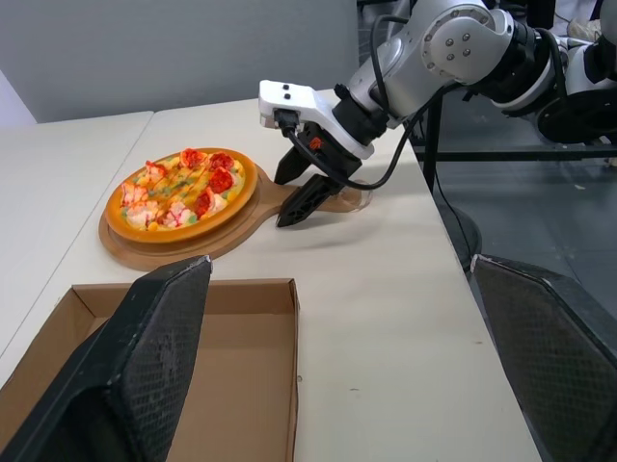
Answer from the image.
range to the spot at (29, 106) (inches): 28.5
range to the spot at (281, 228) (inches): 15.2
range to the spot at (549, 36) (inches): 11.5
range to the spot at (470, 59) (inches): 10.9
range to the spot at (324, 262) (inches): 13.7
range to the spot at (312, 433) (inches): 9.3
